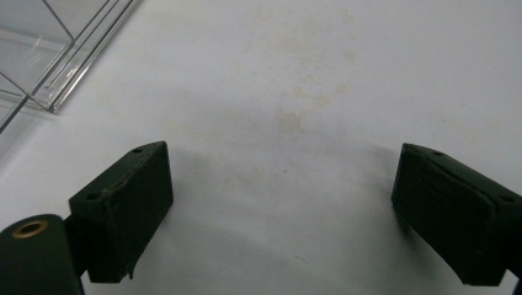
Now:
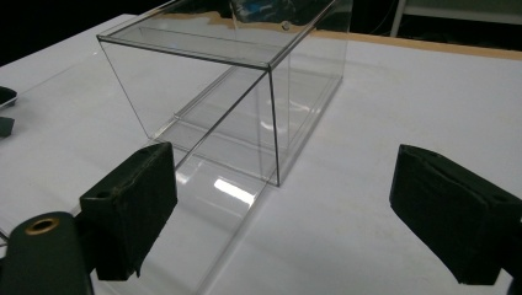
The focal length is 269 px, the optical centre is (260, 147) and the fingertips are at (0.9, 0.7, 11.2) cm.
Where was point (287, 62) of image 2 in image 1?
out of view
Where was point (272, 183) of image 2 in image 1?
[39, 105]
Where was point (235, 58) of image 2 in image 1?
out of view
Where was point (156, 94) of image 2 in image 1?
out of view
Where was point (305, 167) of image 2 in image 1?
[118, 70]
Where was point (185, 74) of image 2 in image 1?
out of view
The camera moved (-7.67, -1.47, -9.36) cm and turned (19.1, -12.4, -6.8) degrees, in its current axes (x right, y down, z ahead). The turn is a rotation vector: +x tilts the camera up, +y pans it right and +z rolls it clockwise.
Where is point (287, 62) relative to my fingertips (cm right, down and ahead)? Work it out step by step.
Match in image 1: out of view, so can't triangulate
Depth by eye ≈ 16.8 cm
Right of the camera = (x - centre x) × depth / focal length = (287 - 260) × 16.8 / 269 = 1.7 cm
Down from the camera = (y - centre y) × depth / focal length = (62 - 147) × 16.8 / 269 = -5.3 cm
From the fingertips = (right, down, depth) - fingertips = (1.7, -5.3, 16.8) - (0.9, 0.7, 11.2) = (0.8, -6.0, 5.6) cm
Would closing now pinch that exact spot? no
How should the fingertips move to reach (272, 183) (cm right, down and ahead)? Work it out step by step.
Match in image 1: (39, 105)
Lens distortion: small
With the camera's turn undone = (39, 105) rotated by (-19.1, 12.4, 6.8) degrees = (125, 176)
Parallax in x = 125 - 272 = -147 px
Pixels from centre = 125 - 260 = -135 px
Depth = (focal length × move right - pixels from centre × move ahead) / parallax = (269 × (-7.67) - (-135) × (-9.36)) / (-147) = (-2063.23 - 1263.6) / (-147) = -3326.83 / (-147) = 22.6 cm
Right of the camera = (x - centre x) × depth / focal length = (272 - 260) × 22.6 / 269 = 1.0 cm
Down from the camera = (y - centre y) × depth / focal length = (183 - 147) × 22.6 / 269 = 3.0 cm
From the fingertips = (right, down, depth) - fingertips = (1.0, 3.0, 22.6) - (0.9, 0.7, 11.2) = (0.1, 2.3, 11.4) cm
Would closing now pinch that exact spot? no
